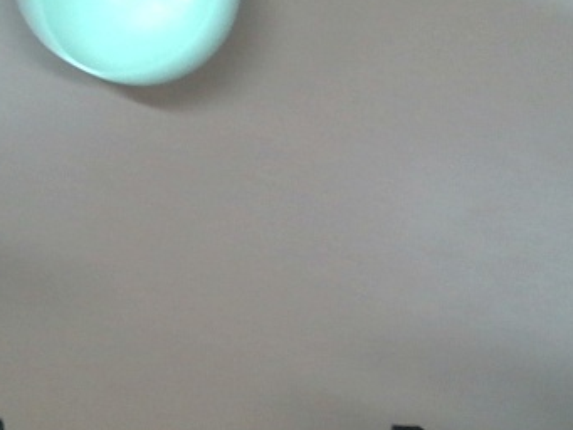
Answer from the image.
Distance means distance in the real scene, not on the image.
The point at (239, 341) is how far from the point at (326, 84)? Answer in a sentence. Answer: The 3D distance between the point at (326, 84) and the point at (239, 341) comes to 201 mm.
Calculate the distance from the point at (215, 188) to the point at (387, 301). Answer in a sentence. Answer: The direct distance between the point at (215, 188) and the point at (387, 301) works out to 153 mm.
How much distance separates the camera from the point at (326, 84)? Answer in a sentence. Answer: The point at (326, 84) has a depth from the camera of 484 mm.
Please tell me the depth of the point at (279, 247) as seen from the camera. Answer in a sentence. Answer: Looking through the camera, the point at (279, 247) is about 486 mm away.
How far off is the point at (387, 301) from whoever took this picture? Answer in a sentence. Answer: The distance between the lens and the point at (387, 301) is 495 mm.
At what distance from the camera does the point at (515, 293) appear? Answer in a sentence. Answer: By my estimate, the point at (515, 293) is 504 mm from the camera.
